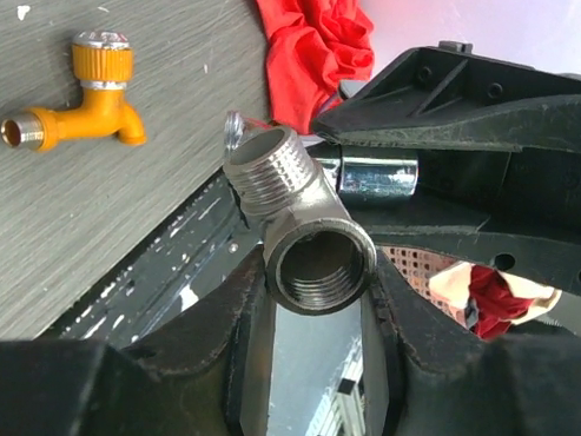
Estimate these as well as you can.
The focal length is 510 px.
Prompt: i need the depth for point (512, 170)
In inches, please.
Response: 7.9 inches.

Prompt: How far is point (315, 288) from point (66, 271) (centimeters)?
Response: 29.4 centimeters.

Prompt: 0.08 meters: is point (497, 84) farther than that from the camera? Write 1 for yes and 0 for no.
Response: 1

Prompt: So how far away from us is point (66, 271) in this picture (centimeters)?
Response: 37.3 centimeters.

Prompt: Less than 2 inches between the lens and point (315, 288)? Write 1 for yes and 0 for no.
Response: 0

